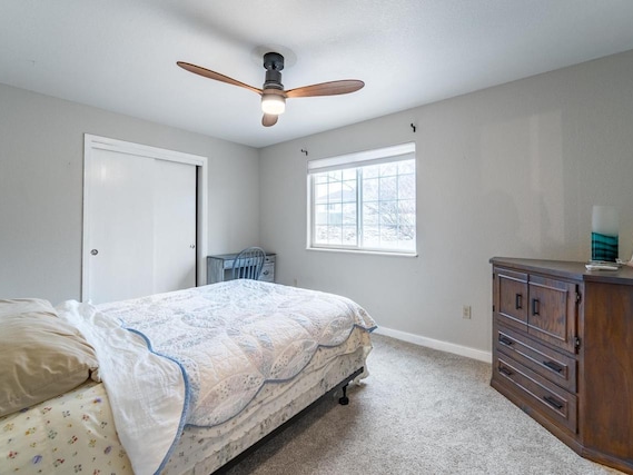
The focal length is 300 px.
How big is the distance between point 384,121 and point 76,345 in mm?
3162

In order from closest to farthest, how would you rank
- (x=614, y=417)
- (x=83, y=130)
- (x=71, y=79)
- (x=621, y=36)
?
(x=614, y=417), (x=621, y=36), (x=71, y=79), (x=83, y=130)

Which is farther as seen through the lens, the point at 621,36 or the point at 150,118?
the point at 150,118

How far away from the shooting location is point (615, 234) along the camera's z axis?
5.67 ft

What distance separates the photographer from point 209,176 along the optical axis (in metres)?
3.88

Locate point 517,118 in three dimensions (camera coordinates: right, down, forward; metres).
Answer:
(1.65, -0.98, 2.47)

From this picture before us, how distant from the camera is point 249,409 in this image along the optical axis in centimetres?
131

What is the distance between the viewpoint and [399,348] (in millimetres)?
2929

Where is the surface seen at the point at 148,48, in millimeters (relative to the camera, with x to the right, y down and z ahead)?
(-1130, -1271, 1967)

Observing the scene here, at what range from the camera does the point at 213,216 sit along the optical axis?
3.95 meters

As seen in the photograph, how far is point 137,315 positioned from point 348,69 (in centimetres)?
225

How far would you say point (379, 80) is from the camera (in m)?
2.45

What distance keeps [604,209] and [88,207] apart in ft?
13.4

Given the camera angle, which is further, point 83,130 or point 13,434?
point 83,130

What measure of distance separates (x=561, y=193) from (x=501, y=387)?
1.52 meters

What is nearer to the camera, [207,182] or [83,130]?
[83,130]

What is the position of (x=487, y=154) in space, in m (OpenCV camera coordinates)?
(1.49, -0.73, 2.62)

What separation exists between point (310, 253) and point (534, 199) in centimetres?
243

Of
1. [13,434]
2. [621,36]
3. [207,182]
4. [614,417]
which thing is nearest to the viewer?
[13,434]

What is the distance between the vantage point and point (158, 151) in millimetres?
3383

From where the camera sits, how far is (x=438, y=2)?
1.60 metres

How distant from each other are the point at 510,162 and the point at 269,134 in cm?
268

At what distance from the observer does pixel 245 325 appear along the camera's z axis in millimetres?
1580
